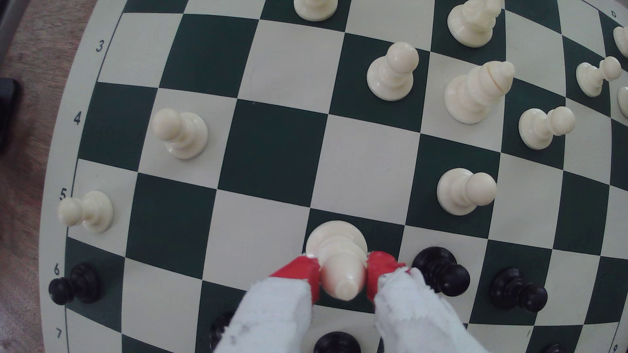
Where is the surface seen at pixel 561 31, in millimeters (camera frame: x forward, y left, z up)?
(164, -123, 82)

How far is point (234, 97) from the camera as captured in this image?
0.508 ft

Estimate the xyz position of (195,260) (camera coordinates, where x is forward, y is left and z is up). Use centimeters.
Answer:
(15.0, 5.3, -3.0)

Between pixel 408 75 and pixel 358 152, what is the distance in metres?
0.035

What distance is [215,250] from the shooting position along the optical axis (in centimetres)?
15.1

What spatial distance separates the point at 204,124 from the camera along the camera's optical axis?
151 mm

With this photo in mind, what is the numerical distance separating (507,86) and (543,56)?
6.6 centimetres

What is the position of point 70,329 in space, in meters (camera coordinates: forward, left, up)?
(0.145, 0.128, -0.072)

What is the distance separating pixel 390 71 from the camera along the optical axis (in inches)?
5.55

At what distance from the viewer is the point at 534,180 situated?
0.518 ft

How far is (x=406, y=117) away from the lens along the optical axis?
0.157 meters

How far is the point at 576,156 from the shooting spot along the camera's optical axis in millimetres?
160

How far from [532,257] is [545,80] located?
84mm

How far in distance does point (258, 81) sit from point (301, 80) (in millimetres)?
17

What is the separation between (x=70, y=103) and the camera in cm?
15.2

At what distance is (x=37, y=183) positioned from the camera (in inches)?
5.90

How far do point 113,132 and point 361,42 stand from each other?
11.4cm

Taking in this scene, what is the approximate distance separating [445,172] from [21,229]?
8.34 inches
